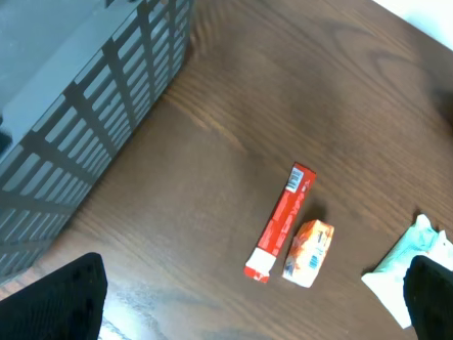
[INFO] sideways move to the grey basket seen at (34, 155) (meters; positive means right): -0.142
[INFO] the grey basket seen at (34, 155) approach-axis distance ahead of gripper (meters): 0.117
